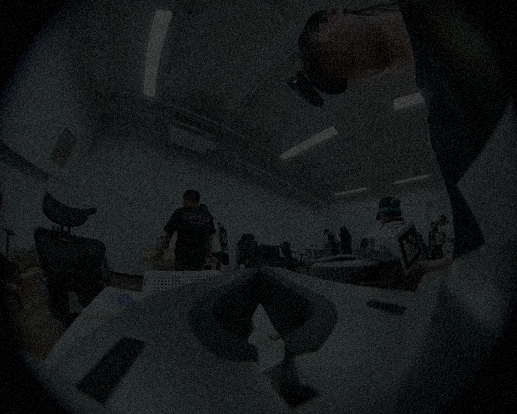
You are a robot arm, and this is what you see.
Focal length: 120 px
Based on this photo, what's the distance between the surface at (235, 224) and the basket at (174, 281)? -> 2.72 m
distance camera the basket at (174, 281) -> 0.46 m
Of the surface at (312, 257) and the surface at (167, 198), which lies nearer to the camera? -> The surface at (167, 198)
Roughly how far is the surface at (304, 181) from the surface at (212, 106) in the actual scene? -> 4.05 m
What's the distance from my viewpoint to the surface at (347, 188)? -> 5.04 m
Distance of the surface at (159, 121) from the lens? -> 2.02 m
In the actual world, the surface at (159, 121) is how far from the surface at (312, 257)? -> 6.55 m
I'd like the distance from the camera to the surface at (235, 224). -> 3.17 m
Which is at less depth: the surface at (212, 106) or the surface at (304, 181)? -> The surface at (212, 106)
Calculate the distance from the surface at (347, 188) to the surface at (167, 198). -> 6.84 m
